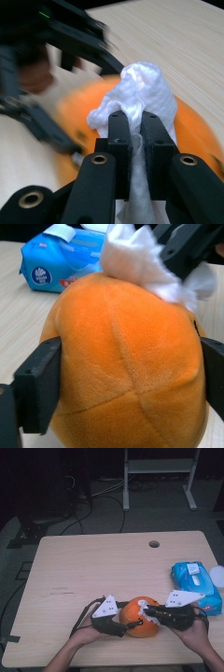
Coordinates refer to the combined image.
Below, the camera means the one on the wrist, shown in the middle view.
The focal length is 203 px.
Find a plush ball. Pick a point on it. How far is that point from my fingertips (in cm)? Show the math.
Where the fingertips would meet: at (129, 349), depth: about 11.4 cm
Plush ball: at (124, 350), depth: about 7.3 cm
Ahead = object depth - fingertip depth = 7.3 - 11.4 = -4.1 cm
Right of the fingertips: about -0.5 cm
Down from the fingertips: about -0.2 cm
Total distance = sqrt(ahead^2 + right^2 + down^2) = sqrt((-4.1)^2 + (-0.5)^2 + (-0.2)^2) = 4.1 cm
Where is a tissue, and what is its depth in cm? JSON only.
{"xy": [138, 261], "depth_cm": 9.7}
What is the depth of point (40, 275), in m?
0.31
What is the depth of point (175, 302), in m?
0.10
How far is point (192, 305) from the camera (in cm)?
11.0
